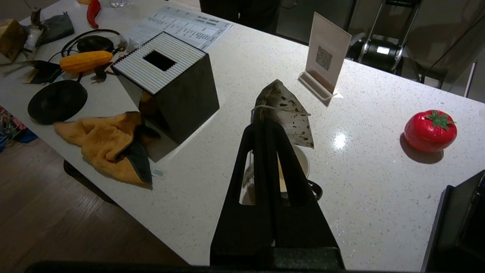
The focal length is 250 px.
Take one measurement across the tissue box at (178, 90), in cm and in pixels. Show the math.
Actual size ~ 19.6 cm
Edges: (147, 42), (201, 124)
Size in the image = sqrt((201 - 147)**2 + (124 - 42)**2) = 98 px
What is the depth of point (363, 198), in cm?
43.1
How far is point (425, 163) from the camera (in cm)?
45.2
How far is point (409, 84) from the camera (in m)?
0.56
